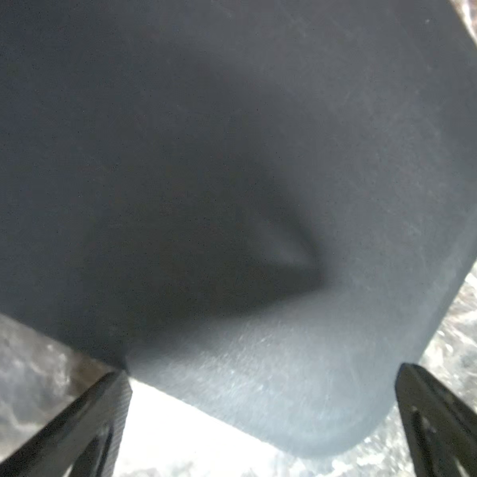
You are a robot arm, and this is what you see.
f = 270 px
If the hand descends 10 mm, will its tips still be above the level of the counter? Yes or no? Yes.
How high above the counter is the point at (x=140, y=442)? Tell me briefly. It's 0 mm up.
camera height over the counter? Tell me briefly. The camera is at 106 mm.
